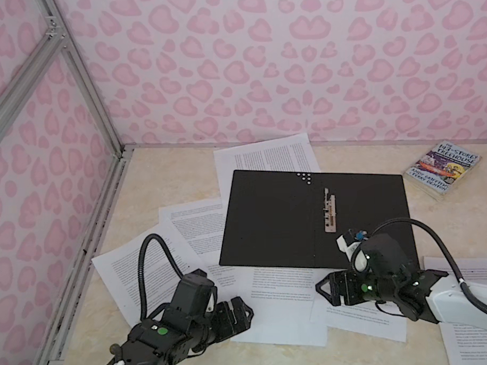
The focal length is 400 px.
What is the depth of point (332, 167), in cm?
118.0
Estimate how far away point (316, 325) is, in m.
0.88
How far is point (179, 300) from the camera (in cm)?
66.7
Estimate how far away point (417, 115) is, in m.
1.20
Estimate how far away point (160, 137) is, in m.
1.25
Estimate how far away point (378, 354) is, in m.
0.84
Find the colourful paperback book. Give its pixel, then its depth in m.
(443, 166), 1.147 m
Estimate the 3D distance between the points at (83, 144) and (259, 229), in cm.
54.6
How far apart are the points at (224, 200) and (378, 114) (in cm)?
52.1
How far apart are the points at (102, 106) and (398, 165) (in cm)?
87.9
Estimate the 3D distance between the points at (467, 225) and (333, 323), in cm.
45.5
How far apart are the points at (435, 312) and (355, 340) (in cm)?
28.1
